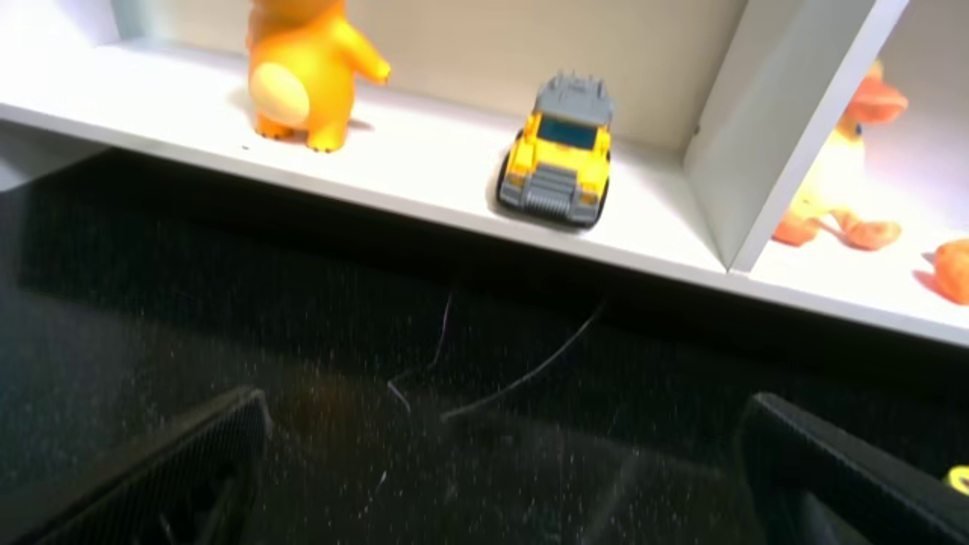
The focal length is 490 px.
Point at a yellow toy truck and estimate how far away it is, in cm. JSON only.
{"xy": [553, 182], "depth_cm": 26.7}
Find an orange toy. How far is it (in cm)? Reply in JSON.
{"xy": [311, 50], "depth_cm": 28.5}
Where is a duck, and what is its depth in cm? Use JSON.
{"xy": [828, 196], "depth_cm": 32.5}
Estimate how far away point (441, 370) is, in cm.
31.2
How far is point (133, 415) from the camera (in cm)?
25.4
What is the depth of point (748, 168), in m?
0.287
